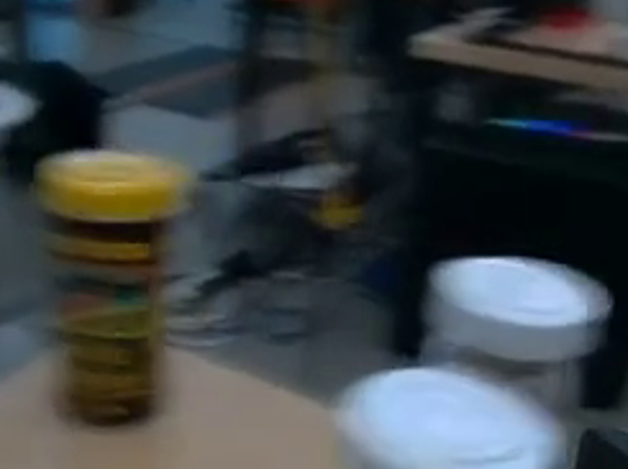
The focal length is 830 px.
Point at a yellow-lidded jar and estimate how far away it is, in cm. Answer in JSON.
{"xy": [108, 190], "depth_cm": 29.8}
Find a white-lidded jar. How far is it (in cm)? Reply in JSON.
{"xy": [449, 442], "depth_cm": 19.3}
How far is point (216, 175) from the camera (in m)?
2.919
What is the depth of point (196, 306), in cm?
227.3
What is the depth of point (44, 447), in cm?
33.8
